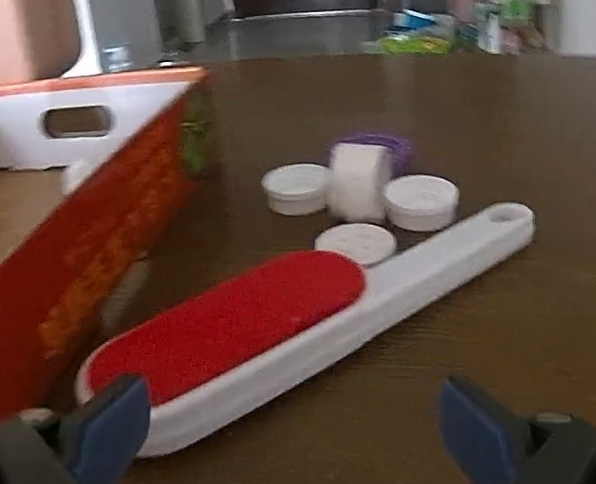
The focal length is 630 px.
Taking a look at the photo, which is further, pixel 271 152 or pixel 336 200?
pixel 271 152

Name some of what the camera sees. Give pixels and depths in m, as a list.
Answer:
- box (92, 270): 0.285 m

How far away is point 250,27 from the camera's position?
448.4cm

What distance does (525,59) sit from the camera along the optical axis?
622 millimetres

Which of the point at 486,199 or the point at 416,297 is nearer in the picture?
the point at 416,297

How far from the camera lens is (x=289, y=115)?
0.528 meters

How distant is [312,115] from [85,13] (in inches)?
103.48

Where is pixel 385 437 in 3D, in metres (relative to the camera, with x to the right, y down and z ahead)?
(0.032, 0.071, 0.220)

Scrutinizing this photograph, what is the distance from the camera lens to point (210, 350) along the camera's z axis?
0.230m

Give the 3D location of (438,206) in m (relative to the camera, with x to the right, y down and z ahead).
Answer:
(0.075, -0.019, 0.333)

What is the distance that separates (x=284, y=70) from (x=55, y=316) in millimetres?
453

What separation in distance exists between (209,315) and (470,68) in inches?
18.15

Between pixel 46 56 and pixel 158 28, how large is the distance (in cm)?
316.2

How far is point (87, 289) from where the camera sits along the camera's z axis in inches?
11.10

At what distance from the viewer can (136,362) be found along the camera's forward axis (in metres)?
0.228

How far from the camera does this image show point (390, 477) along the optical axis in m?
0.204

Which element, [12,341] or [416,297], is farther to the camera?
[416,297]

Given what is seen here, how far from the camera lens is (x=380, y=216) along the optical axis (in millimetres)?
346
